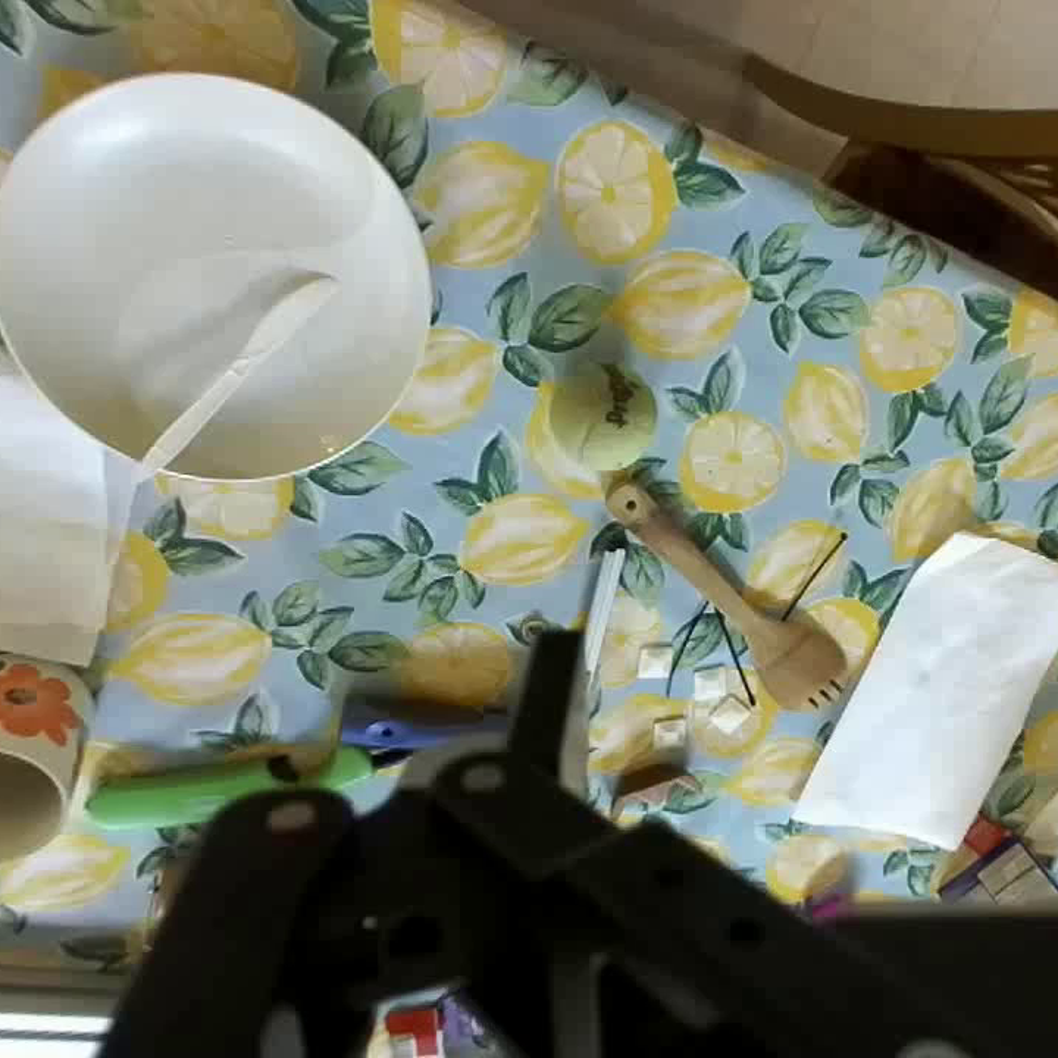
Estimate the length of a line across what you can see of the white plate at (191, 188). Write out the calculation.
Actual size ≈ 20.3 cm
Opposite edges: (155, 436), (271, 89)
Size in pixels = √((271 - 155)² + (436 - 89)²) = 366 px
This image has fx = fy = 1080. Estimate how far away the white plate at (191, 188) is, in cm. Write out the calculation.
Depth = focal length × actual size / size in pixels = 1080 × 20.3 / 366 = 59.9 cm
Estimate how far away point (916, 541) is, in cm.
82.5
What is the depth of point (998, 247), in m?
0.959
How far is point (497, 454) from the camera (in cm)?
69.6
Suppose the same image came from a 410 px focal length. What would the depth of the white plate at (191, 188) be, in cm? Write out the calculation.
Depth = focal length × actual size / size in pixels = 410 × 20.3 / 366 = 22.7 cm
